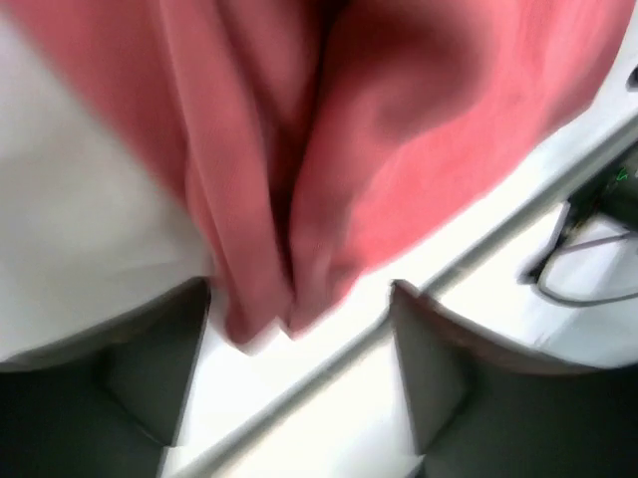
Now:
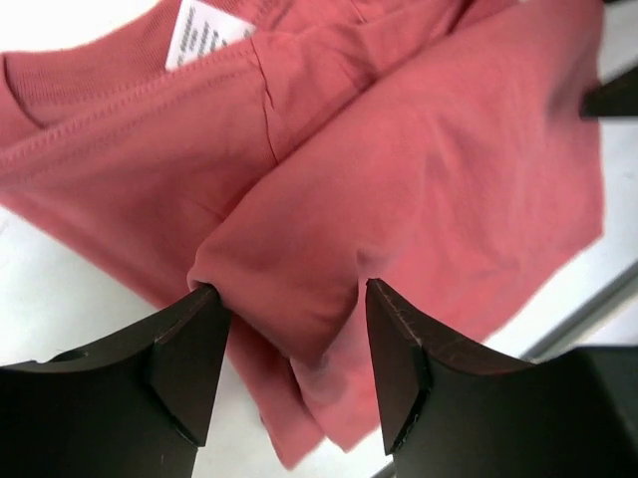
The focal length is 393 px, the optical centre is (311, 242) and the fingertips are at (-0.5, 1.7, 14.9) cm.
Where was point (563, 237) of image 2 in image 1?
[563, 95]
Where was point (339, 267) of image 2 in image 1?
out of view
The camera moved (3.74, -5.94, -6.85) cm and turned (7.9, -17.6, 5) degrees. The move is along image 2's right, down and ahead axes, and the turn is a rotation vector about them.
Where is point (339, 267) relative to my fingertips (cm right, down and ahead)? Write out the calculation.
Match in image 1: out of view, so can't triangulate
Depth ≈ 15.3 cm
Right of the camera = (x - centre x) × depth / focal length = (339 - 311) × 15.3 / 393 = 1.1 cm
Down from the camera = (y - centre y) × depth / focal length = (267 - 242) × 15.3 / 393 = 1.0 cm
Offset = (right, down, depth) - fingertips = (1.1, 1.0, 15.3) - (-0.5, 1.7, 14.9) = (1.6, -0.7, 0.4) cm
Between the fingers? maybe
